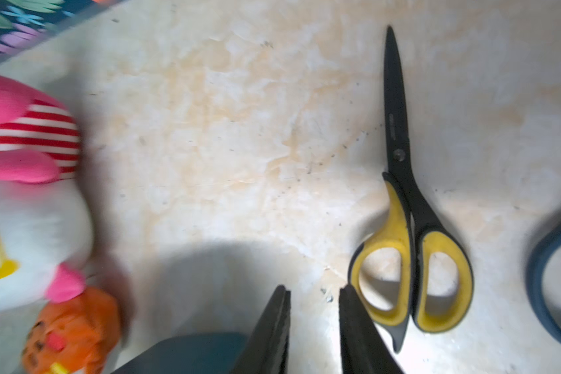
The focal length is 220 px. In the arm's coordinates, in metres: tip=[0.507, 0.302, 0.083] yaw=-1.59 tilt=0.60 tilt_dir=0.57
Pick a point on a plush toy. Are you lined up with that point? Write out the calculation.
Plush toy: pixel (36, 227)
Where the gripper would land if lowered straight down: (334, 254)
Offset right in the image: about -0.232 m
Offset up in the image: about 0.010 m
Image right, in the arm's axes = (cos(yaw), sin(yaw)) = (cos(-1.59), sin(-1.59)) = (-0.019, -1.000)
Image up, in the arm's axes = (-sin(yaw), cos(yaw)) = (1.000, -0.019)
Move = offset right * image right + offset up * image up = -0.232 * (-0.019, -1.000) + 0.010 * (1.000, -0.019) = (0.014, 0.232) m
New position = tip + move = (0.507, 0.302) + (0.014, 0.232) = (0.521, 0.534) m
Distance to move = sqrt(0.014^2 + 0.232^2) = 0.232 m
Lined up (within 0.02 m)? 0.232 >= 0.02, so no
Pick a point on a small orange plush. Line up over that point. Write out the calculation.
Small orange plush: pixel (75, 333)
Where the gripper would land if lowered straight down: (334, 254)
Offset right in the image: about -0.200 m
Offset up in the image: about -0.069 m
Image right, in the arm's axes = (cos(yaw), sin(yaw)) = (cos(-1.59), sin(-1.59)) = (-0.019, -1.000)
Image up, in the arm's axes = (-sin(yaw), cos(yaw)) = (1.000, -0.019)
Move = offset right * image right + offset up * image up = -0.200 * (-0.019, -1.000) + (-0.069) * (1.000, -0.019) = (-0.065, 0.201) m
New position = tip + move = (0.507, 0.302) + (-0.065, 0.201) = (0.442, 0.503) m
Distance to move = sqrt((-0.065)^2 + 0.201^2) = 0.211 m
Already lined up (within 0.02 m)? 0.211 >= 0.02, so no
